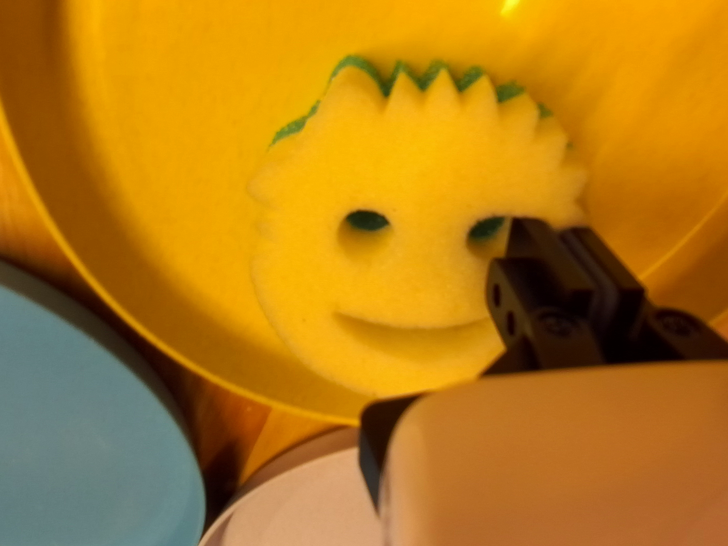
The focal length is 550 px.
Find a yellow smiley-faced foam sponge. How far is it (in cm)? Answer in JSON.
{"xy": [420, 157], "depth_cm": 14.3}
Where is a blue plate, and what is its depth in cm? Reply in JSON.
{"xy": [10, 442], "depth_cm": 25.3}
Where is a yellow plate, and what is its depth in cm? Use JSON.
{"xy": [155, 80], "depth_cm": 16.6}
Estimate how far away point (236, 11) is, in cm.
15.6
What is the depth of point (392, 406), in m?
0.103
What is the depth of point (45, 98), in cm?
16.0
